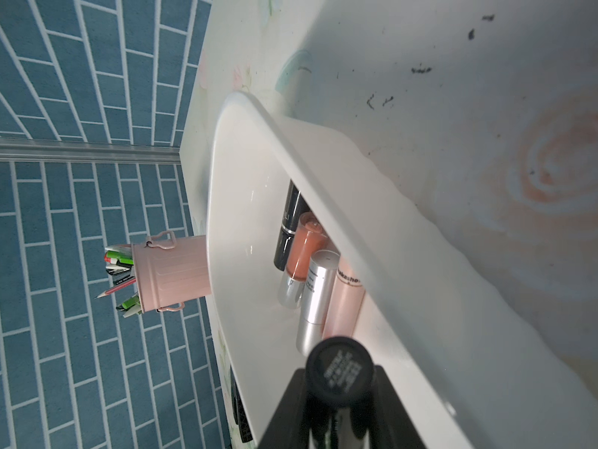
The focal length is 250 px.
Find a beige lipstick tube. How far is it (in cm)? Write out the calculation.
Location: (347, 290)
Edges: (331, 297), (360, 304)
Size in the image = sqrt((360 - 331)^2 + (304 - 297)^2) = 30 px
Real size ≈ 1.8 cm
Depth = focal length * real size / size in the image = 250 * 1.8 / 30 = 15.0 cm
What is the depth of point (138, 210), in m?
0.630
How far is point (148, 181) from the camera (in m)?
0.653
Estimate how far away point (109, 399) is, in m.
0.540
